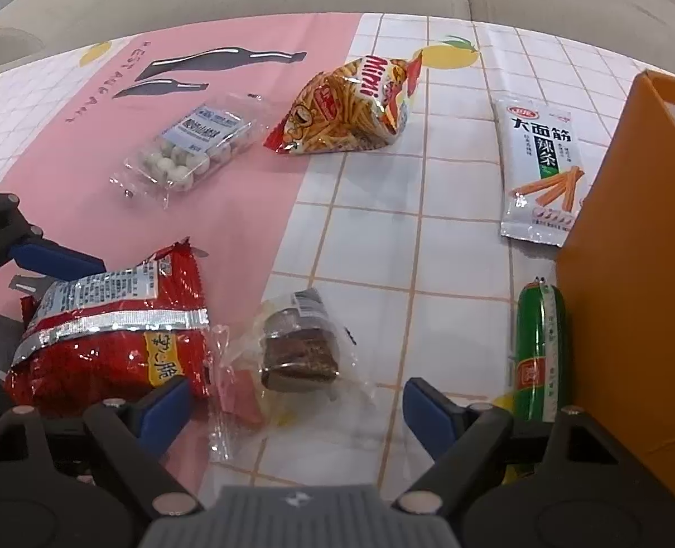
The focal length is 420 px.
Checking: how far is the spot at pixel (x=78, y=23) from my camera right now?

559 mm.

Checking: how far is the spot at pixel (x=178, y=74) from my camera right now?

344 mm.

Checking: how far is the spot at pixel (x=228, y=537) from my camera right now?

45 mm.

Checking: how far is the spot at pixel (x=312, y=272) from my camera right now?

207 mm.

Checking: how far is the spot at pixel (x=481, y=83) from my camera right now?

299 mm.

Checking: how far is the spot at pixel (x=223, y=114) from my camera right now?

263 mm.

